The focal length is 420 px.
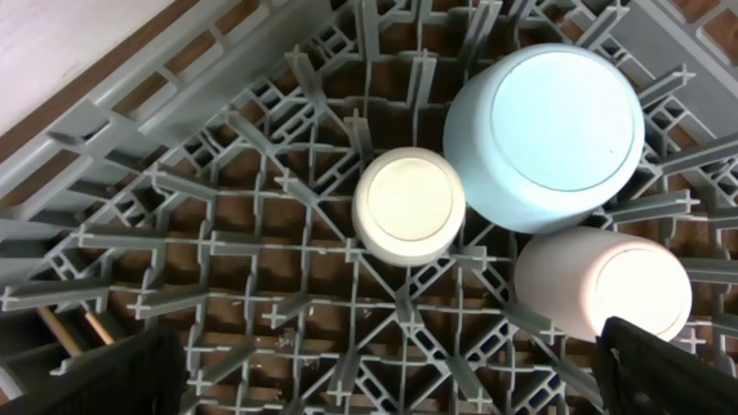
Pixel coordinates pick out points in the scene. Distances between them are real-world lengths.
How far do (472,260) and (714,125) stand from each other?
0.675 ft

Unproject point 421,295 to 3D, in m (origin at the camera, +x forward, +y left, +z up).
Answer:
(0.310, -0.039, -0.065)

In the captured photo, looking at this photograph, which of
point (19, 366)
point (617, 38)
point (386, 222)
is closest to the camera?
point (386, 222)

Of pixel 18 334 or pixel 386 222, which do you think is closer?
pixel 386 222

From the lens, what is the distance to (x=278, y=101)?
332 millimetres

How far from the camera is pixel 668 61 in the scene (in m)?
0.289

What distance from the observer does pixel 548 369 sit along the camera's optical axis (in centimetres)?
29.0

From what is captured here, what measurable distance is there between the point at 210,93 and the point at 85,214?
5.34 inches

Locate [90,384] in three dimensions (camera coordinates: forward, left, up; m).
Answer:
(0.069, 0.045, -0.029)

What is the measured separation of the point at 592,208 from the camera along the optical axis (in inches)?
9.14

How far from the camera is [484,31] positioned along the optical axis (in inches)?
10.54

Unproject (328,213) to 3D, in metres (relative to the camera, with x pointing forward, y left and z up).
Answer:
(0.318, 0.030, -0.004)

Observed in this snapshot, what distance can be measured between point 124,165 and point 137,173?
18 millimetres

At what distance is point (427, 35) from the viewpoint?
1.093 feet

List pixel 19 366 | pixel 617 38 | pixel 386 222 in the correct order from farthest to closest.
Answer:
pixel 617 38
pixel 19 366
pixel 386 222

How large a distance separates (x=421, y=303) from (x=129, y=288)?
220 mm

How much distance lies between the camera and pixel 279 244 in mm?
318

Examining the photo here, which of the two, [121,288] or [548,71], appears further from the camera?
[121,288]

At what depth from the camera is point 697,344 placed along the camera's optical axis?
0.963ft

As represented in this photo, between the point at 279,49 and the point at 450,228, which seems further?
the point at 279,49

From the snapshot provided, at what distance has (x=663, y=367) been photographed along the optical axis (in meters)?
0.072

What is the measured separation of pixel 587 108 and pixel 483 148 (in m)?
0.063

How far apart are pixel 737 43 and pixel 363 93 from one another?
249 millimetres
